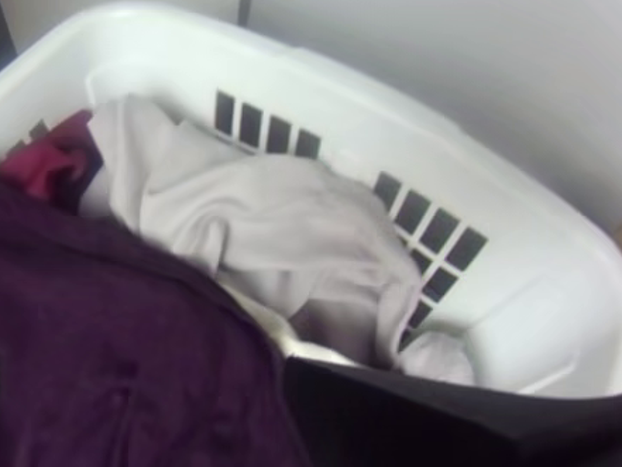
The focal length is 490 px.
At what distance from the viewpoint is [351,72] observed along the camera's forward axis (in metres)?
0.29

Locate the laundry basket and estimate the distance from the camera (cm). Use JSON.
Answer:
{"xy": [401, 107], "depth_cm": 27.7}

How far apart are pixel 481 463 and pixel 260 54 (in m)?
0.27

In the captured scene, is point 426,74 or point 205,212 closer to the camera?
point 205,212

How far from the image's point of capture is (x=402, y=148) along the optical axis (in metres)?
0.28

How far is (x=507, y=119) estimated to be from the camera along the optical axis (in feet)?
1.43

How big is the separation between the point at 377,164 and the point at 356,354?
0.14 m

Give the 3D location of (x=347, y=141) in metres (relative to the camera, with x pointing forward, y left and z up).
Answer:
(0.285, -0.023, 0.053)

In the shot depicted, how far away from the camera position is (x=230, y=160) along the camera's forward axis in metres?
0.29

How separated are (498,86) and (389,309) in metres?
0.24

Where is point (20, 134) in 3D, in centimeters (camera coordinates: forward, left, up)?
(26.6, 18.1, 6.6)

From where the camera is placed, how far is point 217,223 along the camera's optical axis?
0.28 meters

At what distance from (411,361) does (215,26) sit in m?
0.25

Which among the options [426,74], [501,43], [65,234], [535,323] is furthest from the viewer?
[426,74]

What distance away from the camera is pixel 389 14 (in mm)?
423

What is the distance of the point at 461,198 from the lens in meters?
0.27

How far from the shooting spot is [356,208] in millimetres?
288

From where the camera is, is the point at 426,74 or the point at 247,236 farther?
the point at 426,74
